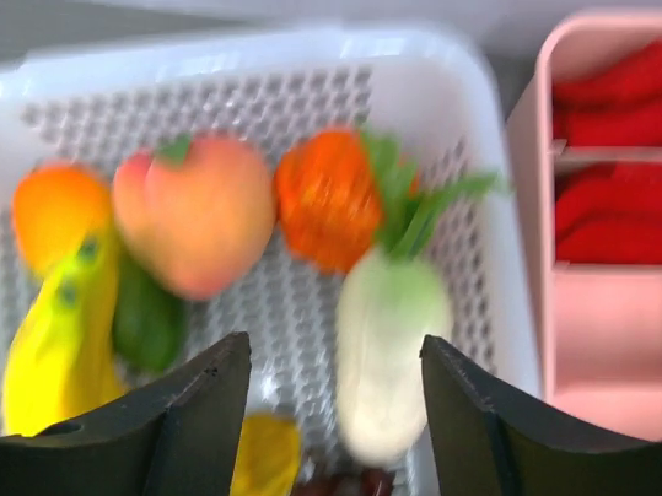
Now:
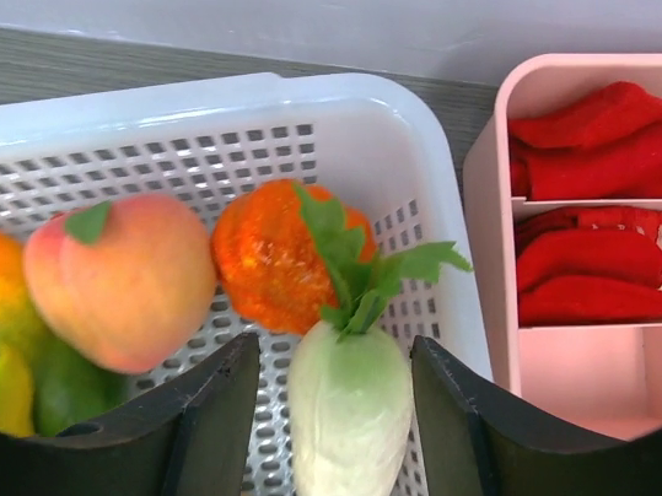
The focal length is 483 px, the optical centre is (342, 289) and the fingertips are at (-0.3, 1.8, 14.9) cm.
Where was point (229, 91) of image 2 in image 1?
[297, 37]
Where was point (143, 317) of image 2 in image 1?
[213, 243]
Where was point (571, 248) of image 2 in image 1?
[605, 198]
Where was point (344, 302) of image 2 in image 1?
[394, 226]
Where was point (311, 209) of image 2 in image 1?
[368, 142]
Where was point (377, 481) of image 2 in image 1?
[416, 406]
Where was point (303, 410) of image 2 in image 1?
[352, 334]
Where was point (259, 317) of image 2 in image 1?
[312, 256]
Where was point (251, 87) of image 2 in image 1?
[314, 38]
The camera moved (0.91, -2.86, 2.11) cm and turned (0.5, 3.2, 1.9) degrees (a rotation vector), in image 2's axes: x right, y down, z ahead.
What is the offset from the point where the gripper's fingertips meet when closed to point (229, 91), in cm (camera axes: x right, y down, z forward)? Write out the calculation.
Same point in image 1: (297, 37)
Lens distortion: small
Without the rotation = (297, 37) rotated by (-0.5, -3.2, -1.9) degrees = (262, 43)
Parallax in y = 43 - 91 = -48 px
Pixels from centre = 43 - 289 = -246 px
Depth = (focal length × move down - pixels from centre × move ahead) / parallax = (483 × (-2.86) - (-246) × 2.11) / (-48) = (-1381.38 - (-519.06)) / (-48) = -862.32 / (-48) = 18.0 cm
Right of the camera = (x - centre x) × depth / focal length = (229 - 342) × 18.0 / 483 = -4.2 cm
Down from the camera = (y - centre y) × depth / focal length = (91 - 289) × 18.0 / 483 = -7.4 cm
From the fingertips = (right, down, depth) - fingertips = (-4.2, -7.4, 18.0) - (-0.3, 1.8, 14.9) = (-3.9, -9.2, 3.1) cm
Would closing now pinch that exact spot? no
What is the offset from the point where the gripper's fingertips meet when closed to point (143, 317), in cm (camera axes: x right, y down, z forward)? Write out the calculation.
Same point in image 1: (213, 243)
Lens distortion: small
Without the rotation = (213, 243) rotated by (-0.5, -3.2, -1.9) degrees = (182, 251)
Parallax in y = 251 - 317 = -66 px
Pixels from centre = 251 - 289 = -38 px
Depth = (focal length × move down - pixels from centre × move ahead) / parallax = (483 × (-2.86) - (-38) × 2.11) / (-66) = (-1381.38 - (-80.18)) / (-66) = -1301.2 / (-66) = 19.7 cm
Right of the camera = (x - centre x) × depth / focal length = (143 - 342) × 19.7 / 483 = -8.1 cm
Down from the camera = (y - centre y) × depth / focal length = (317 - 289) × 19.7 / 483 = 1.1 cm
From the fingertips = (right, down, depth) - fingertips = (-8.1, 1.1, 19.7) - (-0.3, 1.8, 14.9) = (-7.8, -0.7, 4.8) cm
Would closing now pinch that exact spot? no
